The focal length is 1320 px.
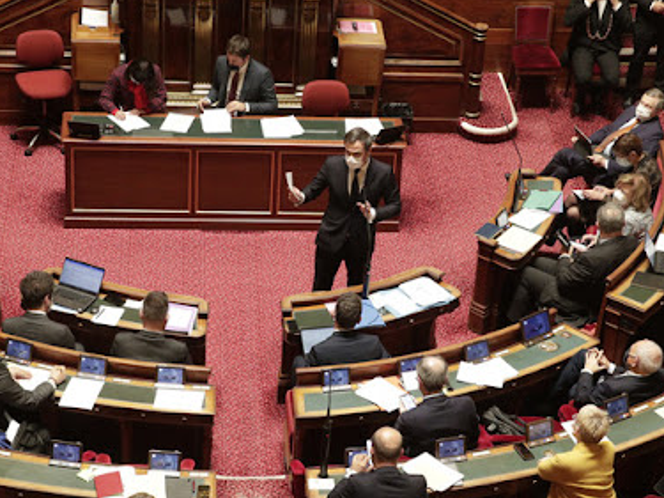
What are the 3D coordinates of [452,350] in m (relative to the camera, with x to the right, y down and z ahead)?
(0.68, 0.57, 7.41)

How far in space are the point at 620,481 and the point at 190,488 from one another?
236 cm

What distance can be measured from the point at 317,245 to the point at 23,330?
2.03 meters

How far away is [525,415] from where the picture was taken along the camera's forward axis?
7684 mm

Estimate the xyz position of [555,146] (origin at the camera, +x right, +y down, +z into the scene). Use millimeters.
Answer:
(1934, -890, 11367)

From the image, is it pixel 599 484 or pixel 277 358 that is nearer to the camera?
pixel 599 484

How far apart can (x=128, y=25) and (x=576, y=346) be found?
5.12 m

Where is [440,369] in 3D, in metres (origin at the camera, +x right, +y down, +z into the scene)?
(0.54, 0.61, 6.62)

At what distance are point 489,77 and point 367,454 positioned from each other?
666 cm

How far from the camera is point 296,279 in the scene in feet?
31.1

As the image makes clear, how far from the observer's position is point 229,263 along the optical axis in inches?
379

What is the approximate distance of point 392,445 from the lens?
6.07 m

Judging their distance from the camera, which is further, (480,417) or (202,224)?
(202,224)

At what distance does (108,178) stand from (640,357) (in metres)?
4.45

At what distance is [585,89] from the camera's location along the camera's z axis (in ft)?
38.5

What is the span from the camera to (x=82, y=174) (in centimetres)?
975

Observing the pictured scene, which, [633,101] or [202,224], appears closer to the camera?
[202,224]

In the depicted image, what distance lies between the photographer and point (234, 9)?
35.6 ft

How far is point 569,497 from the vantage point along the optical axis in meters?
6.41

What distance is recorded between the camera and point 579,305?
837cm

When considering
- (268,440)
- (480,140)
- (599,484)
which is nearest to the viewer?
(599,484)

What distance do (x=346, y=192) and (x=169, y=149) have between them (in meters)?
1.98

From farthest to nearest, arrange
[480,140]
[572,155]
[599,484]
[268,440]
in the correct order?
[480,140]
[572,155]
[268,440]
[599,484]
